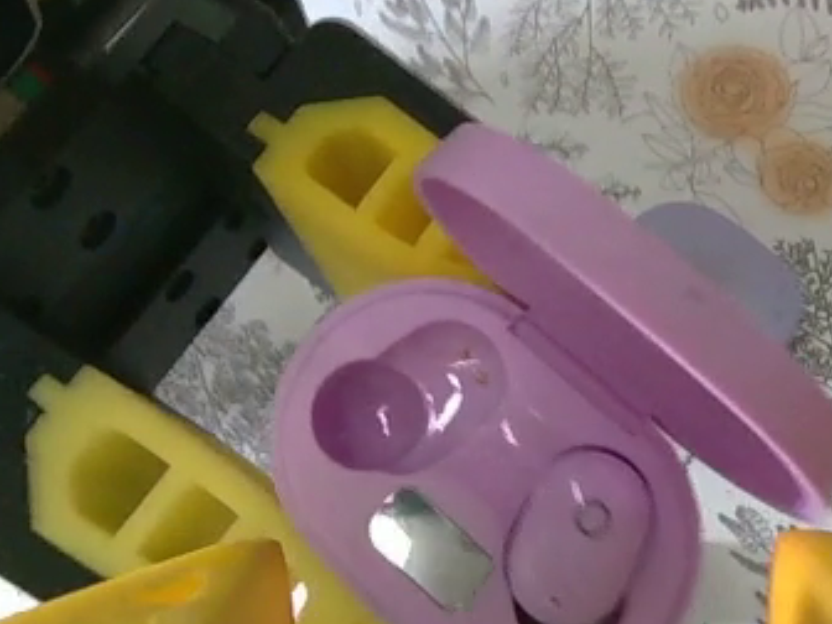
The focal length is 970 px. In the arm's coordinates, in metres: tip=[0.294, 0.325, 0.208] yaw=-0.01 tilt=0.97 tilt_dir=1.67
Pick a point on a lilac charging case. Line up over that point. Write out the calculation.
Lilac charging case: pixel (481, 469)
Where the gripper would land: (559, 613)
Error right in the image ≈ -0.009 m
Error up in the image ≈ 0.017 m
Image right, in the arm's axes = (cos(yaw), sin(yaw)) = (cos(-0.01), sin(-0.01)) = (1.000, -0.010)
Image up, in the arm's axes = (-sin(yaw), cos(yaw)) = (0.010, 1.000)
Move = error right × image right + error up × image up = -0.009 × (1.000, -0.010) + 0.017 × (0.010, 1.000) = (-0.009, 0.017) m
New position = tip + move = (0.294, 0.325) + (-0.009, 0.017) = (0.285, 0.342) m
Length of the move = √((-0.009)² + 0.017²) = 0.019 m
Already lined up (within 0.02 m)? 0.019 < 0.02, so yes
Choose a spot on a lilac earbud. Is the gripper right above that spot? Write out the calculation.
Lilac earbud: pixel (580, 531)
Where the gripper would land: (559, 613)
Error right in the image ≈ 0.003 m
Error up in the image ≈ 0.009 m
Image right, in the arm's axes = (cos(yaw), sin(yaw)) = (cos(-0.01), sin(-0.01)) = (1.000, -0.010)
Image up, in the arm's axes = (-sin(yaw), cos(yaw)) = (0.010, 1.000)
Move = error right × image right + error up × image up = 0.003 × (1.000, -0.010) + 0.009 × (0.010, 1.000) = (0.003, 0.009) m
New position = tip + move = (0.294, 0.325) + (0.003, 0.009) = (0.297, 0.334) m
Length of the move = √(0.003² + 0.009²) = 0.009 m
Lined up (within 0.02 m)? 0.009 < 0.02, so yes
